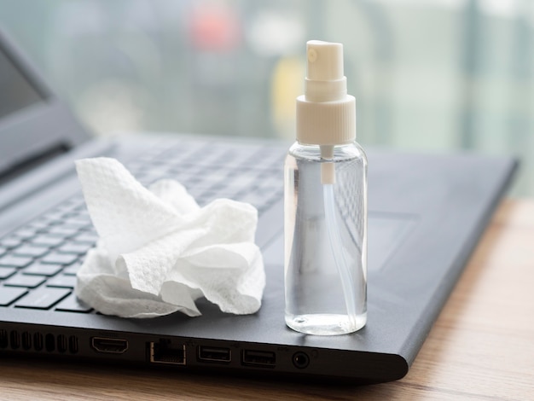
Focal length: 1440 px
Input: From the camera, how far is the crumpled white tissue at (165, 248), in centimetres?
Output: about 60.5 cm
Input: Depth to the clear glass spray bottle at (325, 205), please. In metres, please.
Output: about 0.589 m
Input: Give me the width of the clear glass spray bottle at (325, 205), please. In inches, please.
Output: about 1.3 in
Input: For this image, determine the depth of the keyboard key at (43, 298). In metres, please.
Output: about 0.619 m
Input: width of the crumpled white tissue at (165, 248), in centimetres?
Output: about 7.9 cm
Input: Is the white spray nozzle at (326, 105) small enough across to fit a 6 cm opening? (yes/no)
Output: yes
